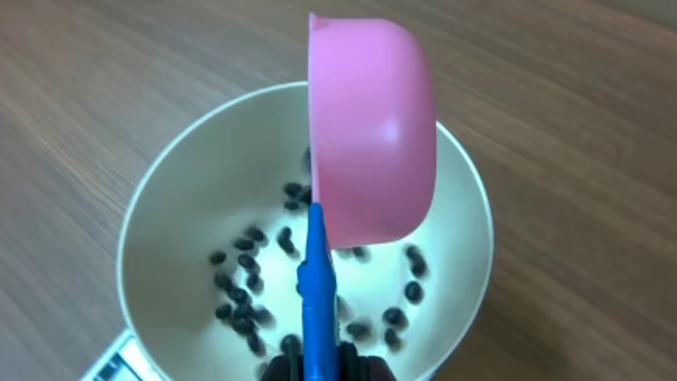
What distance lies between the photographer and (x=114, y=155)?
0.392 m

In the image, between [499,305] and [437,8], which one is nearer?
[499,305]

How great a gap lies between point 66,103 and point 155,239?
245mm

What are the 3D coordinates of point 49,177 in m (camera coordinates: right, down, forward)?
(-0.225, -0.010, 0.390)

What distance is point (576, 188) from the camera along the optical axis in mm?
329

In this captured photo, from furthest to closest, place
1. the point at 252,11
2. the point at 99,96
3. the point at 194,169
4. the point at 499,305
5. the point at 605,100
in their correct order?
1. the point at 252,11
2. the point at 99,96
3. the point at 605,100
4. the point at 499,305
5. the point at 194,169

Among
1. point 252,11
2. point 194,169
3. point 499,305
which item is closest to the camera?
point 194,169

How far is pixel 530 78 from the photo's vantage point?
377 mm

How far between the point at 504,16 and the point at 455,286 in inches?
10.37

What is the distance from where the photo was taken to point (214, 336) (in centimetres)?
25.8

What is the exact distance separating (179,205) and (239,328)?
0.238 ft

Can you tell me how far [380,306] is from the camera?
0.285 m

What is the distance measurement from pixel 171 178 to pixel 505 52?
0.894 ft

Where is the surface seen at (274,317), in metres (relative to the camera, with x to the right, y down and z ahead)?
(-0.034, 0.068, 0.270)

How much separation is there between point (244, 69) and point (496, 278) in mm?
258

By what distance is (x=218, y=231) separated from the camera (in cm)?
28.7

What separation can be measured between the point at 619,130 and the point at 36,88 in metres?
0.470

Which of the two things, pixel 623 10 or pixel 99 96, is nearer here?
pixel 623 10

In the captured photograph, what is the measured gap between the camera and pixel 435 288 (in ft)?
0.888

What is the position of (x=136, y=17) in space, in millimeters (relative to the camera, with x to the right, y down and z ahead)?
(-189, -162, 472)

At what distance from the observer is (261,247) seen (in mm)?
293

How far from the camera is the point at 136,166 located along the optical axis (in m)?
0.384
